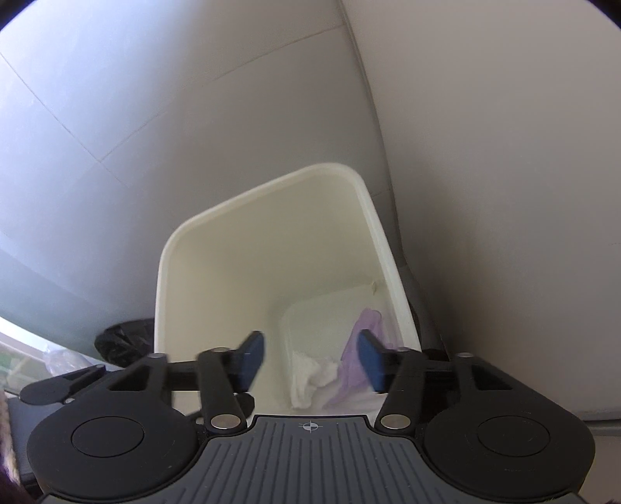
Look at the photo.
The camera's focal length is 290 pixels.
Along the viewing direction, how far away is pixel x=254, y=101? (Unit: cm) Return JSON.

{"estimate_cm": 28.0}

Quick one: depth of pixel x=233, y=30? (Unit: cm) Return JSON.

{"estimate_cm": 20.4}

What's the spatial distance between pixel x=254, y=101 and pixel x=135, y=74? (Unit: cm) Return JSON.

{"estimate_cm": 14.1}

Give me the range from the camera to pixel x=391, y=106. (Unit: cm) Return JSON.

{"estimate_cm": 28.1}

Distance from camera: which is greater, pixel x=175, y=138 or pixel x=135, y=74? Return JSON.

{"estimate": "pixel x=175, y=138"}

